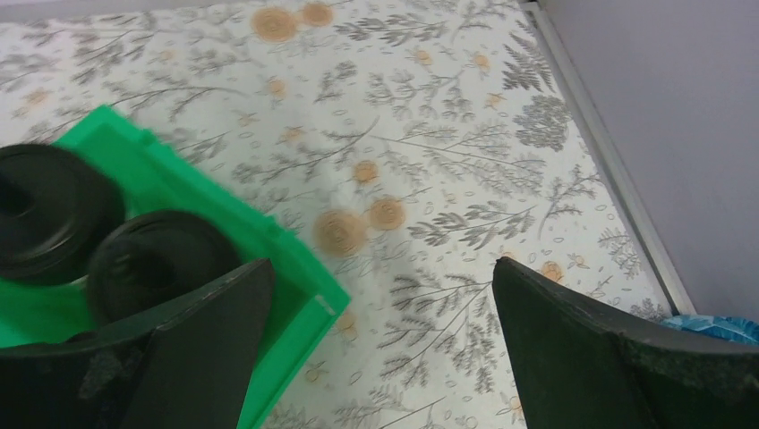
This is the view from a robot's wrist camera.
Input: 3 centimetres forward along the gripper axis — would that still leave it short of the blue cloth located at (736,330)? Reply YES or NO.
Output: YES
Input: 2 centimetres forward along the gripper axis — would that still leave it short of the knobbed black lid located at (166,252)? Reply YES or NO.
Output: NO
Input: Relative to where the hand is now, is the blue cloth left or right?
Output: right
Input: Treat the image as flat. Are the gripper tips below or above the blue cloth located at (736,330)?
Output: above
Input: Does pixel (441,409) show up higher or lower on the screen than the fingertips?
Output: lower
